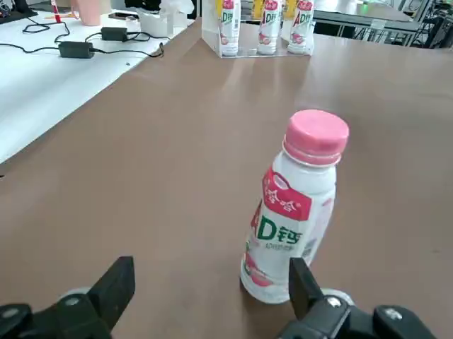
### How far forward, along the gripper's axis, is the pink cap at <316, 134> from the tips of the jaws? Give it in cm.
2.6 centimetres.

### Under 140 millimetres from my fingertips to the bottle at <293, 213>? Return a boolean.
True

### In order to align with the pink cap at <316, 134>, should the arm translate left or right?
Right.

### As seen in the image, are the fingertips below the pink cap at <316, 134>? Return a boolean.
True.

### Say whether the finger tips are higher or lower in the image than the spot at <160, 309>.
Higher.

